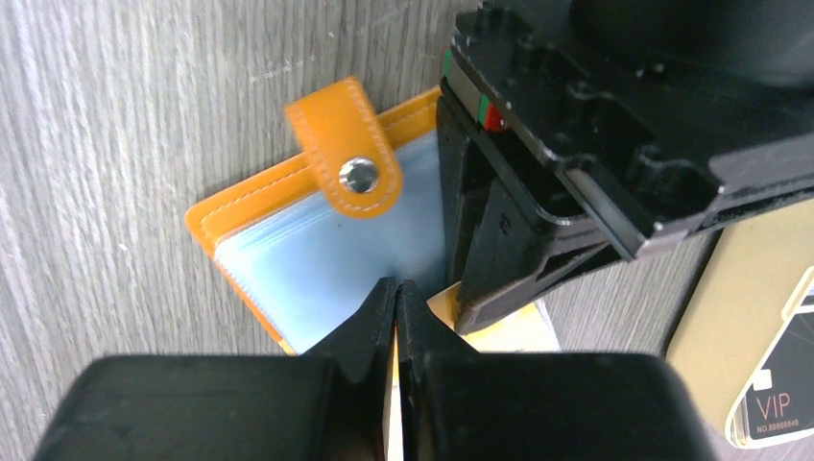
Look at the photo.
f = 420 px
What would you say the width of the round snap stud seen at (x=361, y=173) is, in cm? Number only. 1.1
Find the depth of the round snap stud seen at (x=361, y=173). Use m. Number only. 0.121
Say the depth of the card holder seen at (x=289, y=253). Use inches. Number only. 5.1
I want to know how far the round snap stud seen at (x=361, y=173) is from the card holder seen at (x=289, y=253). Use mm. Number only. 35
